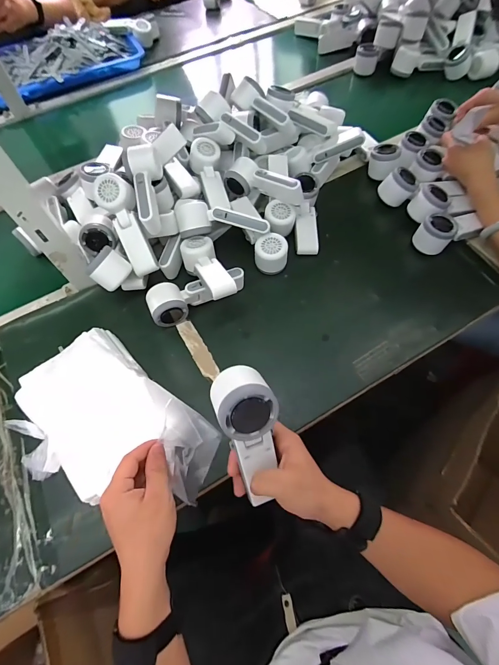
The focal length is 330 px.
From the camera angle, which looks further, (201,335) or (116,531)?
(201,335)

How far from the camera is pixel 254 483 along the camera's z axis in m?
0.339

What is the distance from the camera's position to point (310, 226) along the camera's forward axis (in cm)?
61.9

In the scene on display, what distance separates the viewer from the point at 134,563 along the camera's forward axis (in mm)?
309

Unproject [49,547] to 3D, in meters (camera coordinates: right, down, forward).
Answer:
(-0.258, 0.279, 0.424)

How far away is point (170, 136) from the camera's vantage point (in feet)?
1.926

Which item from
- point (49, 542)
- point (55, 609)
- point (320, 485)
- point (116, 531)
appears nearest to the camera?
point (116, 531)

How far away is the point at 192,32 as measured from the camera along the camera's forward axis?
1183 mm

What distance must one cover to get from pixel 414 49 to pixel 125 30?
859 millimetres

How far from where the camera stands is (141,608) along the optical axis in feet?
0.976

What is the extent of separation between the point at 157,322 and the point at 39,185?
436 mm

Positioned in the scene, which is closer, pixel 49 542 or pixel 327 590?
pixel 49 542

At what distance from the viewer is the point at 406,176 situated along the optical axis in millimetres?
622

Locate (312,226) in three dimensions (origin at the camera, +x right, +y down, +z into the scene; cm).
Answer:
(11.9, -20.1, 61.9)

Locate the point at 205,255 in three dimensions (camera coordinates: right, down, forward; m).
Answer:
(-0.076, -0.133, 0.562)

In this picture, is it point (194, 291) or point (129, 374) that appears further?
point (194, 291)

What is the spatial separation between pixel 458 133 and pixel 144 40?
3.269ft

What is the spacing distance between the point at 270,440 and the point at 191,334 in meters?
0.264

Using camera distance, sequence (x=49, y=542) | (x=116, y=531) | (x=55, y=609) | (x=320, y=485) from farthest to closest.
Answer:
(x=55, y=609)
(x=49, y=542)
(x=320, y=485)
(x=116, y=531)

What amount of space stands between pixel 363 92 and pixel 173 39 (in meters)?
0.694

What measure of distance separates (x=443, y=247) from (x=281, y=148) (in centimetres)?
39.0

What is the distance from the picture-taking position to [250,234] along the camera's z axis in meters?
0.598

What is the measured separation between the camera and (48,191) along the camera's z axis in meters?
0.688
